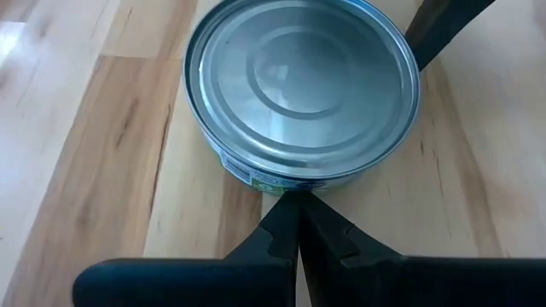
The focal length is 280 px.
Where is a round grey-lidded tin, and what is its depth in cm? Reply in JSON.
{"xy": [302, 72], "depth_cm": 9.6}
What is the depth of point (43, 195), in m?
0.108
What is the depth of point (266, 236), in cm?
6.7
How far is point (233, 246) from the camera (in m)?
0.105
